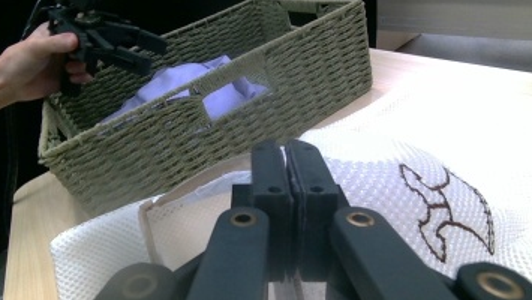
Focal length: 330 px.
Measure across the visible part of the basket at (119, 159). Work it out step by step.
Real span ≈ 37.4 cm
Opposite edges: (43, 164), (365, 28)
Span in pixels = √((365 - 43)² + (164 - 28)²) = 350 px
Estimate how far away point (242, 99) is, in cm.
42.3
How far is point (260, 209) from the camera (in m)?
0.079
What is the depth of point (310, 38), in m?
0.365
